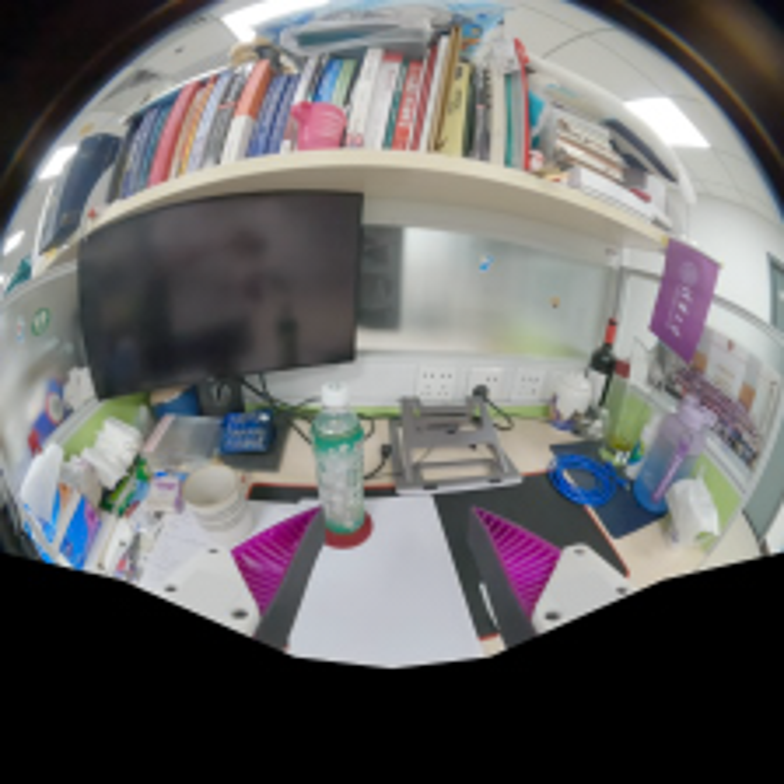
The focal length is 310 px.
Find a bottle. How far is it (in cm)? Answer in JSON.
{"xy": [337, 435], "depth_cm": 31.8}
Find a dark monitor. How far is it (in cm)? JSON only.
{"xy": [225, 288], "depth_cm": 43.0}
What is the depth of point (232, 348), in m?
0.480
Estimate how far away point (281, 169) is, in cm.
27.8
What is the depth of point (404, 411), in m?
0.604
